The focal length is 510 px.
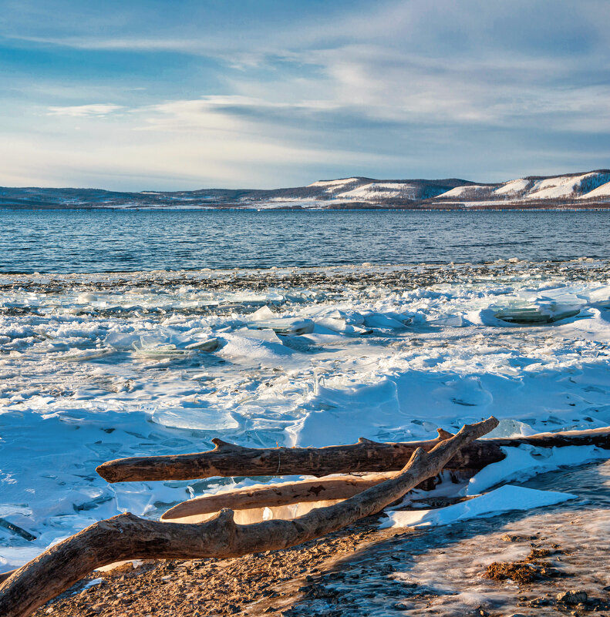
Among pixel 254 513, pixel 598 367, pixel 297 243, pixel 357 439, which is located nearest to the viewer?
pixel 254 513

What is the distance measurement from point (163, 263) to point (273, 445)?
21.3 metres

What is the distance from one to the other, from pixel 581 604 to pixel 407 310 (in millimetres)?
9436

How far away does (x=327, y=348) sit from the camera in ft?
27.7

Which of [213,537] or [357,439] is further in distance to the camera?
[357,439]

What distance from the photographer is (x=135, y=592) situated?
2.60 m

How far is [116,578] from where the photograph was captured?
278 centimetres

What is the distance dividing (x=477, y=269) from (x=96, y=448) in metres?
18.1

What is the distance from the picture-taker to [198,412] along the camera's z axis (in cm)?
541

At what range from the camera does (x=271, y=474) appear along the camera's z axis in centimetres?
329

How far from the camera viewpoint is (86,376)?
6855 mm

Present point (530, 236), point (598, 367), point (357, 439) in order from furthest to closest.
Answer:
point (530, 236) → point (598, 367) → point (357, 439)

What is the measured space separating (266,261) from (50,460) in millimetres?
21118

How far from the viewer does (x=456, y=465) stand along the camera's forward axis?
12.0ft

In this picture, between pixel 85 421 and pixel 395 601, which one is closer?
pixel 395 601

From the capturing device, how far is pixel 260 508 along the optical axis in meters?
3.36

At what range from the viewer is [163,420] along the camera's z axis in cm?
519

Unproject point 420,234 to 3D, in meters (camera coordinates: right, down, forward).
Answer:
(10.80, -6.92, 47.69)

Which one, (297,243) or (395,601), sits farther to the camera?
(297,243)

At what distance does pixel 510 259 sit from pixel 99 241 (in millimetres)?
30413

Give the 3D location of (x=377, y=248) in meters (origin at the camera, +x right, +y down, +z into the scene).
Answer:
(4.58, -3.80, 32.25)

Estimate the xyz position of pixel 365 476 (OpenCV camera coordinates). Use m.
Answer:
(0.42, 1.15, 3.51)

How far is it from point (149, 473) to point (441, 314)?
848 cm
